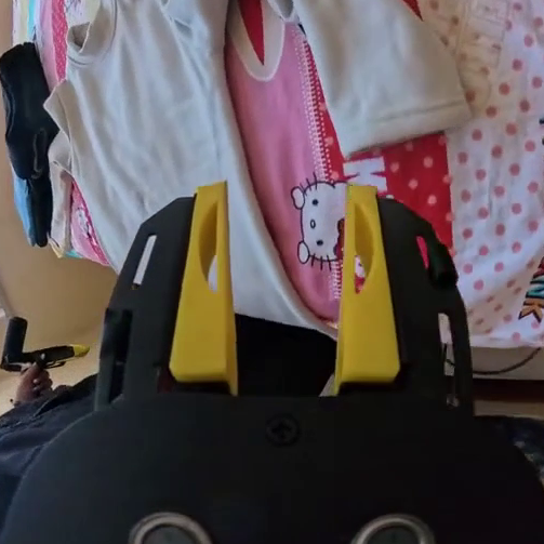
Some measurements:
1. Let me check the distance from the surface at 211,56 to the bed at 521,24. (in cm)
24.8 cm.
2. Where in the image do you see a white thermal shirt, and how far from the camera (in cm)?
195,98, 26.1 cm
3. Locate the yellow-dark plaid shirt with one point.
I can't see the yellow-dark plaid shirt here.
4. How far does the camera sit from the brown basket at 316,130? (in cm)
I can't find the brown basket in this picture.
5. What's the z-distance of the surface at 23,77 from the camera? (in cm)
47.6 cm.
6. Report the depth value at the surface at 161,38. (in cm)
25.2 cm.
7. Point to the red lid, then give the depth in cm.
This image doesn't seem to have a red lid in it.
